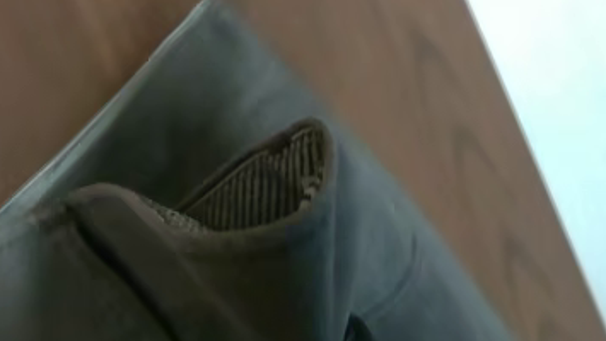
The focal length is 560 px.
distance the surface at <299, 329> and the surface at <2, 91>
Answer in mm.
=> It's about 217 millimetres.
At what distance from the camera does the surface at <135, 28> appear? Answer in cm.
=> It's 29.1 centimetres away.
